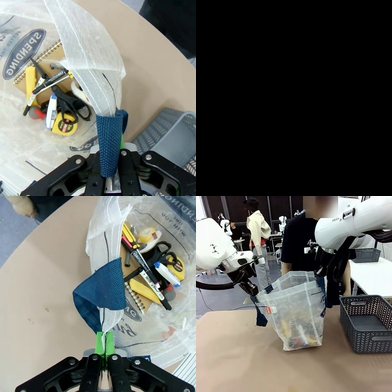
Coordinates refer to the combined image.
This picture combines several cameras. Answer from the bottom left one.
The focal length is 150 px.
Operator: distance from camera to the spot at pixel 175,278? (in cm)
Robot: Approximately 33.3 centimetres.
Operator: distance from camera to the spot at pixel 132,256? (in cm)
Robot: Approximately 30.1 centimetres.
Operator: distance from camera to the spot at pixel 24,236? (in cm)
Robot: Approximately 125.2 centimetres.
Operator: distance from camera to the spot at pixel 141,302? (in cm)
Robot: Approximately 29.8 centimetres.
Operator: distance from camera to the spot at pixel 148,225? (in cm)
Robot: Approximately 31.9 centimetres.
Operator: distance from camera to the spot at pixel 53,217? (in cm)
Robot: Approximately 37.1 centimetres.
